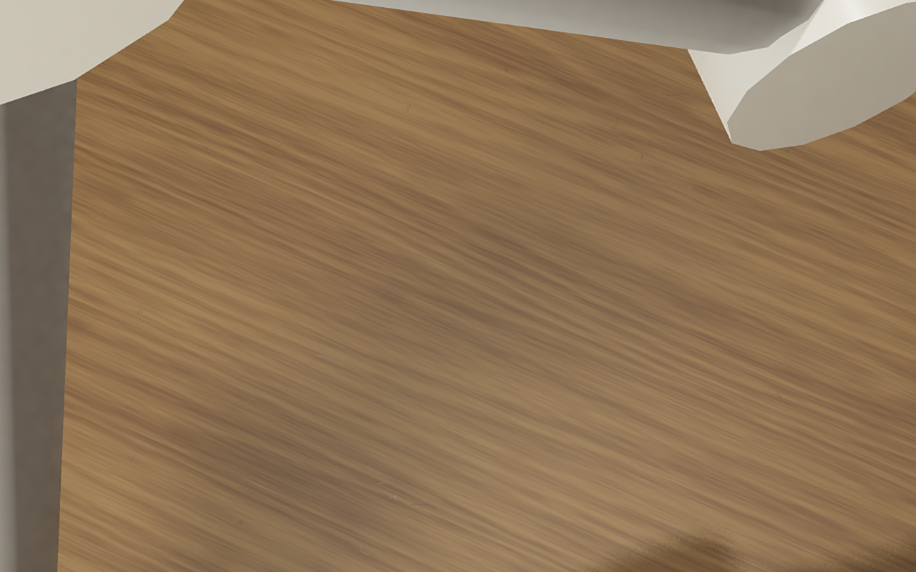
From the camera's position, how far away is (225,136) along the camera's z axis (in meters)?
0.764

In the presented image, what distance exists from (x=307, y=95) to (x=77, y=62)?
1.946 feet

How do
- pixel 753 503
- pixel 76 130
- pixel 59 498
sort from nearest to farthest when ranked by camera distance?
pixel 59 498, pixel 753 503, pixel 76 130

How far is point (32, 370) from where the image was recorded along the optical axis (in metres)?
0.279

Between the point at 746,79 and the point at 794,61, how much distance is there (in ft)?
0.034

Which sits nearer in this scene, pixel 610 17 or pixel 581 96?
pixel 610 17

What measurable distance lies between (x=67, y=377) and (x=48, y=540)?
1.203 feet

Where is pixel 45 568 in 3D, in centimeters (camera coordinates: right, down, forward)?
(-8.7, 6.0, 38.3)

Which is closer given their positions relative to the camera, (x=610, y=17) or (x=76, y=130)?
(x=610, y=17)

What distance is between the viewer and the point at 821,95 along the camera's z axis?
1.206 ft

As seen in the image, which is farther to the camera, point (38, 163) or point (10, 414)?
point (10, 414)

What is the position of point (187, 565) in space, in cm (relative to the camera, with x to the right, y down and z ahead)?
(-10.4, 10.8, 69.8)

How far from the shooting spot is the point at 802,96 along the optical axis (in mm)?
364

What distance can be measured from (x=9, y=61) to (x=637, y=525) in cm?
55.0

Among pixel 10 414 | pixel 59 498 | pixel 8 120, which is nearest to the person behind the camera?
pixel 8 120

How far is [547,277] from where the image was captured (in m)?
0.739

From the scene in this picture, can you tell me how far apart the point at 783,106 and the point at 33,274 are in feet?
0.569

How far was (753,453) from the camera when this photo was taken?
0.712 m

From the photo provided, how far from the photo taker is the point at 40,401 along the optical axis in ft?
0.966

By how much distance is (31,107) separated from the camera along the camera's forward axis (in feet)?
0.688

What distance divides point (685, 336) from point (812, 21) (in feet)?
1.292

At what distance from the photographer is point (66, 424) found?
0.719 meters

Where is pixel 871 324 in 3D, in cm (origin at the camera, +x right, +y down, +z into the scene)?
(16.7, 1.5, 73.1)
